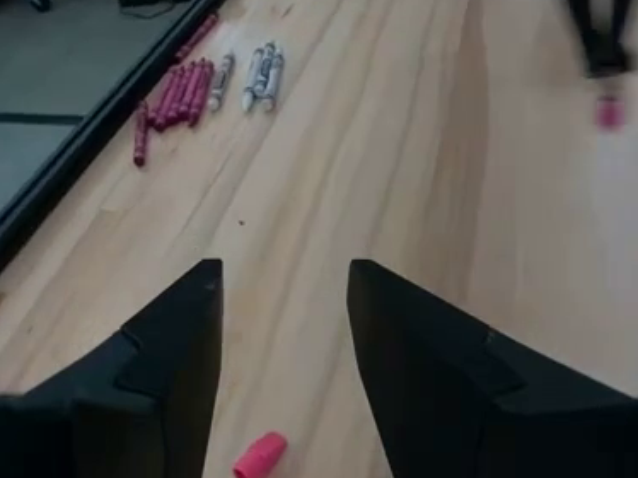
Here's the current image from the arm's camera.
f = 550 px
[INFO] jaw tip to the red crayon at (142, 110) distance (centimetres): 36.0
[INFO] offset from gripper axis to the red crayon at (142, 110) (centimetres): left 9.5 and down 3.6
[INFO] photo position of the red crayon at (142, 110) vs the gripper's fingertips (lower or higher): higher
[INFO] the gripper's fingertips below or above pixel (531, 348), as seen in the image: above
